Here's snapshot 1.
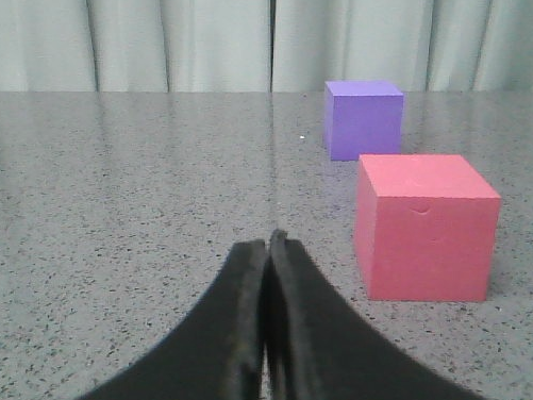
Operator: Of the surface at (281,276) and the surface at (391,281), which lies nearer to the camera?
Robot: surface at (281,276)
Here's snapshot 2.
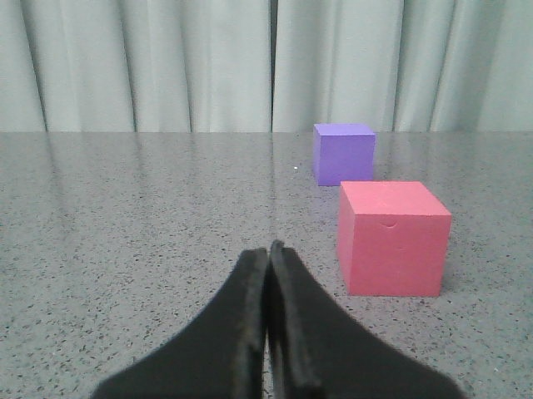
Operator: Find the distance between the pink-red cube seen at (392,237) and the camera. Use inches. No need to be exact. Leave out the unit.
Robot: 10
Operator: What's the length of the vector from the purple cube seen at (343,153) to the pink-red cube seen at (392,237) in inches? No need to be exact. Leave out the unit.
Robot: 8
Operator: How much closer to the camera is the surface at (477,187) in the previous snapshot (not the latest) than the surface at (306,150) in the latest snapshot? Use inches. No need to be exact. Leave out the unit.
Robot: 14
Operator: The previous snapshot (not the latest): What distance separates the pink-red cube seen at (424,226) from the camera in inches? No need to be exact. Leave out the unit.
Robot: 10
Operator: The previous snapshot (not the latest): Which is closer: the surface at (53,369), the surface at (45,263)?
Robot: surface at (53,369)
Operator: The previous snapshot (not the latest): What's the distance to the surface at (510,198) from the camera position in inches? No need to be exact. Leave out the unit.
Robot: 15
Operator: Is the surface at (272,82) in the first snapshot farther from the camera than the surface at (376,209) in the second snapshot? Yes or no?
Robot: yes
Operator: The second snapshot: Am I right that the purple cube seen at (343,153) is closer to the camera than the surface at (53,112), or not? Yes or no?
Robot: yes
